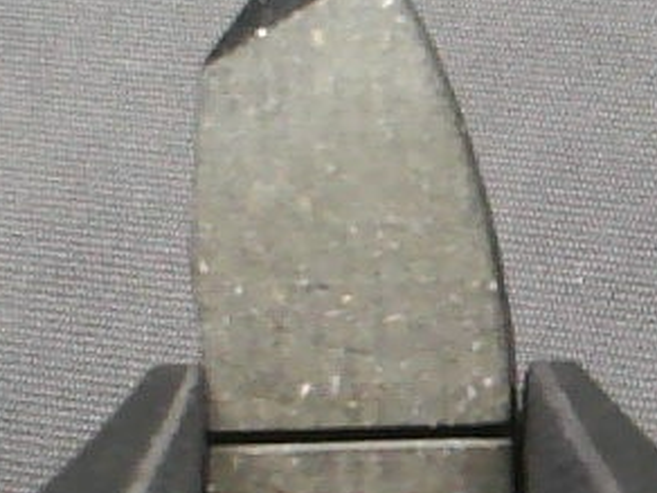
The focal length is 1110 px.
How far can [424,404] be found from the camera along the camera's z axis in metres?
0.12

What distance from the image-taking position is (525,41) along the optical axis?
31.5 centimetres

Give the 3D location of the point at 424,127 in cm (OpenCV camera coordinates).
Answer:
(1.0, -1.3, 11.8)

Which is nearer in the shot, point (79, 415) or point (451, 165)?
point (451, 165)

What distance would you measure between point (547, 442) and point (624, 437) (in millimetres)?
10

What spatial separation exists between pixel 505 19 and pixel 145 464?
0.24 m

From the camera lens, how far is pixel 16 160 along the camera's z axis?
1.044ft

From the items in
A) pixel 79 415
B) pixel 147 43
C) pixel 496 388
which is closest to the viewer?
pixel 496 388

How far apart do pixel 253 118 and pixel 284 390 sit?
2.9cm

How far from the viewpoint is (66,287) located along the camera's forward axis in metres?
0.30

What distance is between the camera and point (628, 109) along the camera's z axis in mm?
303

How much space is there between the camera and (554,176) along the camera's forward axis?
29.8 centimetres

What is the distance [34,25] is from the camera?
33.4 centimetres

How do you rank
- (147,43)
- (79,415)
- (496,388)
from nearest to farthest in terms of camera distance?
(496,388)
(79,415)
(147,43)

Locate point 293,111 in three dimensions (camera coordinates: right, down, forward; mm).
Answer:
(-4, -15, 119)

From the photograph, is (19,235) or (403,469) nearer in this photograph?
(403,469)

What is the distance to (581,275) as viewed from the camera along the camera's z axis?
28.7 cm

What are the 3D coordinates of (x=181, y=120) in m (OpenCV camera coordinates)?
(-0.042, -0.036, 0.317)

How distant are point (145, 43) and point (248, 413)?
0.750 ft

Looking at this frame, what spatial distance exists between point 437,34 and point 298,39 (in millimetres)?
205

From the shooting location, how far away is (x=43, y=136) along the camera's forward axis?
32.0 centimetres

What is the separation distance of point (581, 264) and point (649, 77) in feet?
0.20

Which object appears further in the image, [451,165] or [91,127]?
[91,127]
